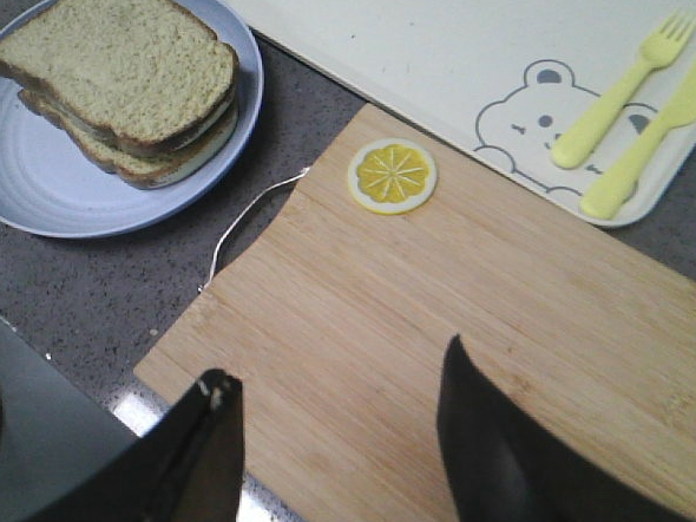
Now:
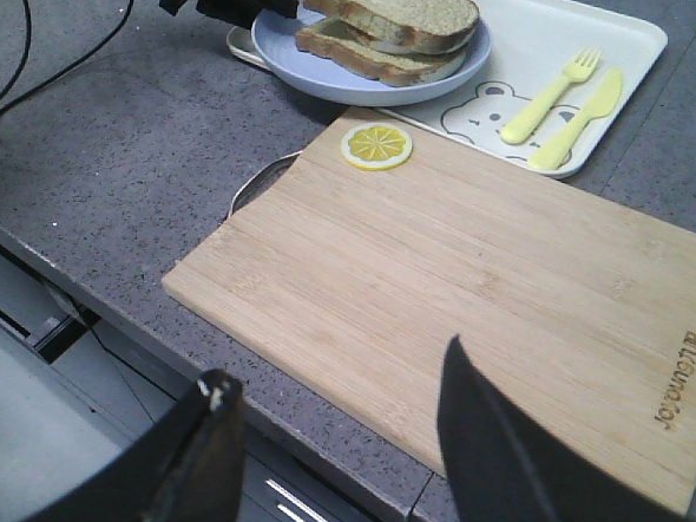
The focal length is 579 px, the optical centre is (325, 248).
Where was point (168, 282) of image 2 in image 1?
[140, 375]
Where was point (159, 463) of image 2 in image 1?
on the gripper
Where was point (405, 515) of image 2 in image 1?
out of view
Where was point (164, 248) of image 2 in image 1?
[140, 312]
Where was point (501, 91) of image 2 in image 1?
[558, 77]
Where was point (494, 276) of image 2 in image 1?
[524, 385]
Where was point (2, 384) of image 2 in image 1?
hidden
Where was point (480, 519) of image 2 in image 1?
on the gripper
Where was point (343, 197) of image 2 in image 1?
[348, 255]
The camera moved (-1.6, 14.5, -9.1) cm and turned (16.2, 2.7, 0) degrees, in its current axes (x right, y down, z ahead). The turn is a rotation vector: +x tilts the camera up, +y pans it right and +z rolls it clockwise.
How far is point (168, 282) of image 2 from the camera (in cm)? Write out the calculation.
Match in image 1: (140, 375)
Lens distortion: small
Corrected for the turn = (140, 375) rotated by (-16.2, -2.7, 0) degrees = (86, 568)
Shift in y = 568 - 282 = 286 px
Pixels from centre = 568 - 248 = 320 px
Depth = (focal length × move down - pixels from centre × move ahead) / shift = (579 × 14.5 - 320 × (-9.1)) / 286 = (8395.5 - (-2912)) / 286 = 11307.5 / 286 = 39.5 cm
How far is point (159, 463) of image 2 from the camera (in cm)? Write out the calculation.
Match in image 1: it moves with the camera, so can't triangulate
Depth ≈ 7.9 cm
